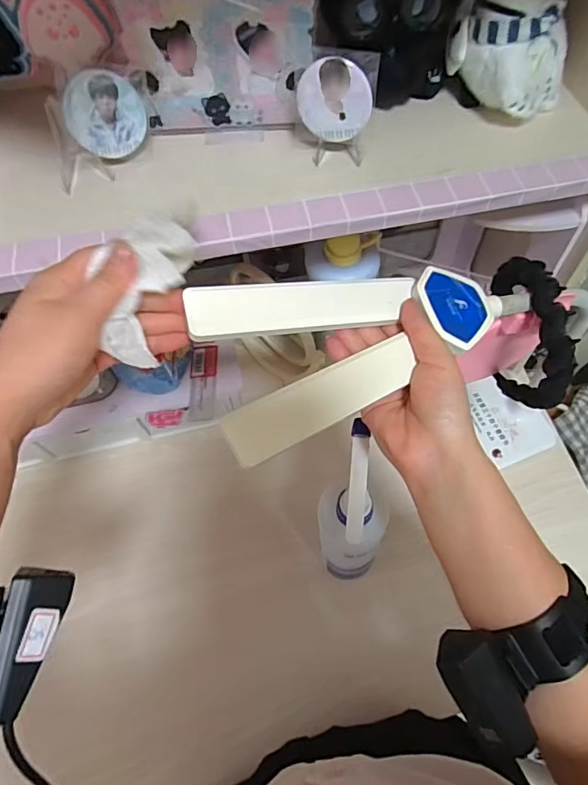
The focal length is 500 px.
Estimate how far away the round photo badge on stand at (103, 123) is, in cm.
36.8
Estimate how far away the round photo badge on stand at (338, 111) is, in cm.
38.6
